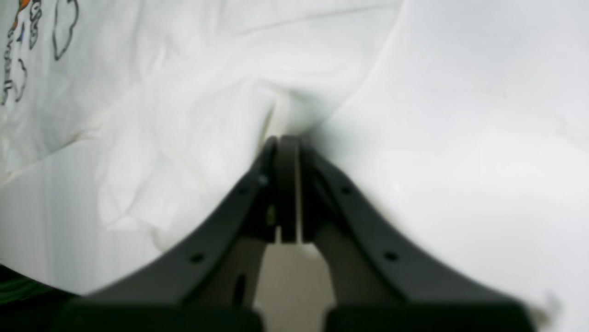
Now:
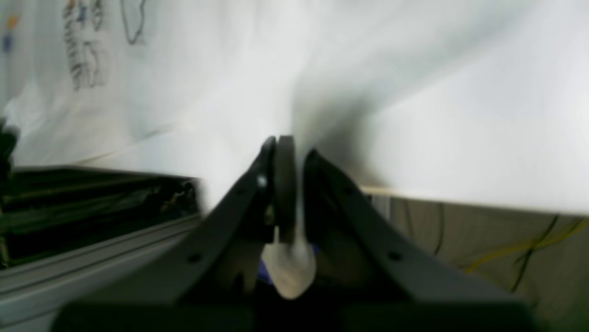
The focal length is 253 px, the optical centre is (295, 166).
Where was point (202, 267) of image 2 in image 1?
on the gripper
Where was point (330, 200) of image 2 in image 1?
on the gripper
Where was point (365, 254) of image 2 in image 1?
on the gripper
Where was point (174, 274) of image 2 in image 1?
on the gripper
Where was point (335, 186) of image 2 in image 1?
on the gripper
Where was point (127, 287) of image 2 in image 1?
on the gripper
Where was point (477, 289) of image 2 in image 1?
on the gripper
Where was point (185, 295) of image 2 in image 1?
on the gripper
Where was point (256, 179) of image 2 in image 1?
on the gripper
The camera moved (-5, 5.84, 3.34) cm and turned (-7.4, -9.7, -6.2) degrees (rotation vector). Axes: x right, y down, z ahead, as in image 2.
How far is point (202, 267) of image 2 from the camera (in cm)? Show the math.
Match in image 1: it moves with the camera, so can't triangulate
Estimated depth ≈ 5.6 cm
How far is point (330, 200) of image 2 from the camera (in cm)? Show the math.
Match in image 1: it moves with the camera, so can't triangulate
Estimated depth ≈ 8.2 cm
